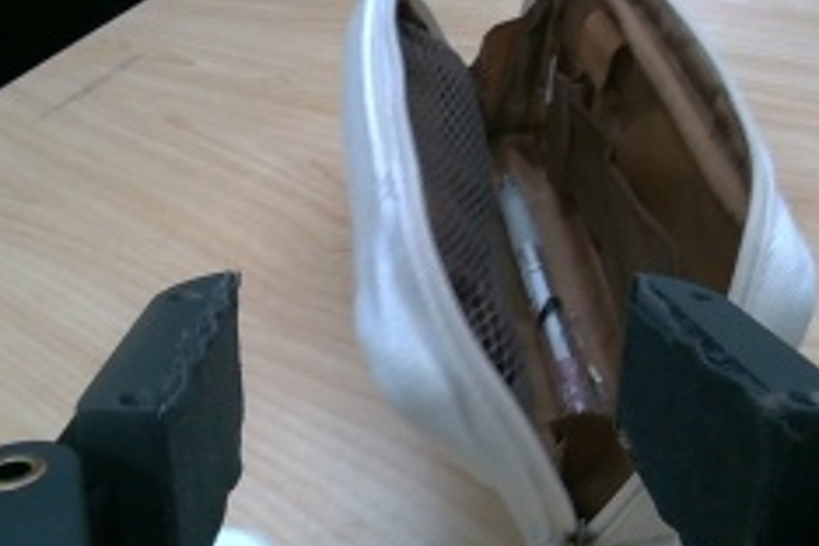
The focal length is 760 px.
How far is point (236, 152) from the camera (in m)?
0.41
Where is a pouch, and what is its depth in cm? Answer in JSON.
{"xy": [589, 117], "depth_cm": 26.2}
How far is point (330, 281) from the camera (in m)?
0.32
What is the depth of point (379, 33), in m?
0.23
